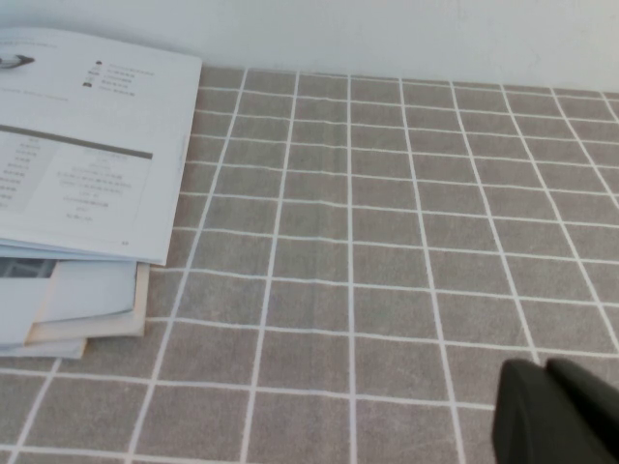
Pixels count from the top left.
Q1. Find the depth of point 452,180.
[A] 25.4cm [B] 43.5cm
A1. [B] 43.5cm

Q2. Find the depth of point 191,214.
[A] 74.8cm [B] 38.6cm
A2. [B] 38.6cm

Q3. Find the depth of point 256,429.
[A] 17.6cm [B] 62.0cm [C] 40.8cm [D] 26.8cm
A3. [D] 26.8cm

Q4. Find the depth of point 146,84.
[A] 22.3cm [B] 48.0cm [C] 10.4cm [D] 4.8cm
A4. [B] 48.0cm

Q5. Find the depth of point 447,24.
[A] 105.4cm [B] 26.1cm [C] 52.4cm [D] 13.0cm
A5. [C] 52.4cm

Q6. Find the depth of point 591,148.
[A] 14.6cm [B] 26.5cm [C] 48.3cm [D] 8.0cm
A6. [C] 48.3cm

